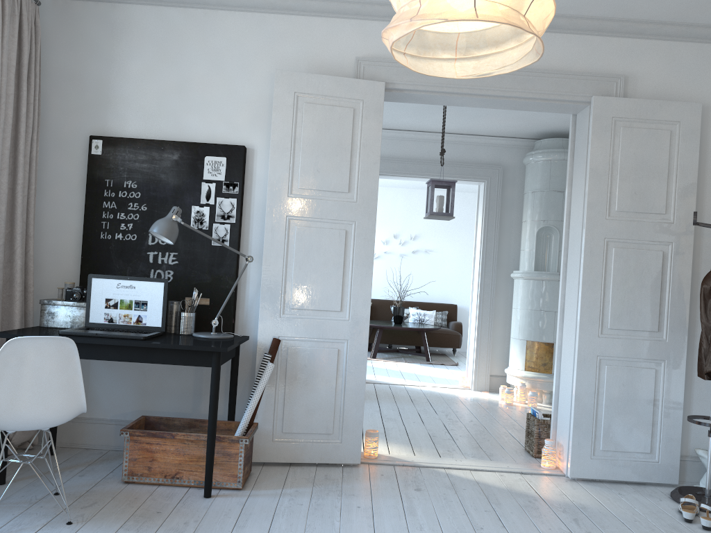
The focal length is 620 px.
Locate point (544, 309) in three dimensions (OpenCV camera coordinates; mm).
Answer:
(1920, 326, 6247)

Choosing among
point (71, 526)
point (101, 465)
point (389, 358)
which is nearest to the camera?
point (71, 526)

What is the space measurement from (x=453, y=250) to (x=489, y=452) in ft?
22.4

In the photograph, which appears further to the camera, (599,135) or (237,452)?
(599,135)

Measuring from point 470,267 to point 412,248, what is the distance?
1068 mm

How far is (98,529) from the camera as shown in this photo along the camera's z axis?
2.63m

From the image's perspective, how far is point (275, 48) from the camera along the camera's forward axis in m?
3.81

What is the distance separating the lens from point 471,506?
3184 mm

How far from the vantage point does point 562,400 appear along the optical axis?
13.0 feet

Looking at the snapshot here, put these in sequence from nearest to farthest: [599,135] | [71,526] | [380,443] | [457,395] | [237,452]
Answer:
1. [71,526]
2. [237,452]
3. [599,135]
4. [380,443]
5. [457,395]

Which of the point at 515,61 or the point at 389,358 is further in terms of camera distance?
the point at 389,358

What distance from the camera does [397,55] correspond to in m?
1.31

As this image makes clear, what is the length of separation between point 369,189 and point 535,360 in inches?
133

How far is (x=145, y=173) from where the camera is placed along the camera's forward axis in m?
3.75

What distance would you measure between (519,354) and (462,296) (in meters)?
4.46

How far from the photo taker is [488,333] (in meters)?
6.80

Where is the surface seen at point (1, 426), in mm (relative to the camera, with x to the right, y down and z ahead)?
(-1450, 610, 2523)

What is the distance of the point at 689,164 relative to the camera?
3.75 meters

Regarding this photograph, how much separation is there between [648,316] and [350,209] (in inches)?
75.9

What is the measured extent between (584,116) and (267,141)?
201cm

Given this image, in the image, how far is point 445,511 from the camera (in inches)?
122

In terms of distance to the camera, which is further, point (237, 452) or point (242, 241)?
point (242, 241)

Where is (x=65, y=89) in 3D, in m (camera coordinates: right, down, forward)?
(-1.79, -1.16, 3.80)
